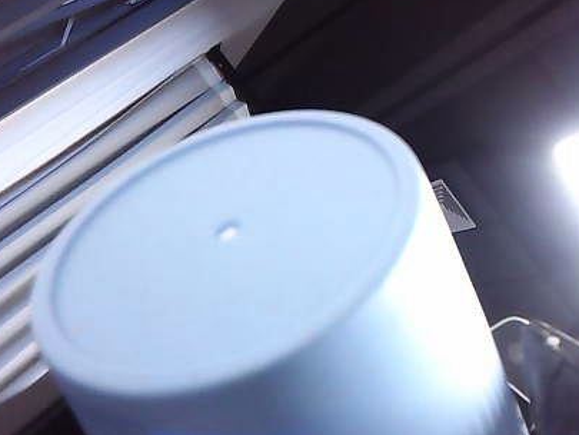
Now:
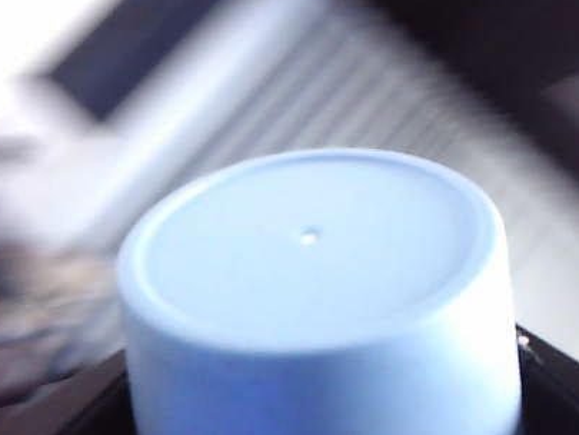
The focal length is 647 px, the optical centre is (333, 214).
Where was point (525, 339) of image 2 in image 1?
on the gripper
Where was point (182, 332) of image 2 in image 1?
moved
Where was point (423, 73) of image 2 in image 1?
hidden
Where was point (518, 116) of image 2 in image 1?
hidden
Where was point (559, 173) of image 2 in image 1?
hidden
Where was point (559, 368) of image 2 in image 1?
on the gripper
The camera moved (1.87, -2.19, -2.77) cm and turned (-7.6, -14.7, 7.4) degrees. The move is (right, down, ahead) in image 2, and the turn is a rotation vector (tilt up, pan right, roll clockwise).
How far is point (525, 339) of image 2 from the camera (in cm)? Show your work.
Match in image 1: it moves with the camera, so can't triangulate
Depth ~ 12.2 cm
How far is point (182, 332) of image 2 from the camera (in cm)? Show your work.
Match in image 1: it moved, so can't triangulate
Depth ~ 8.3 cm
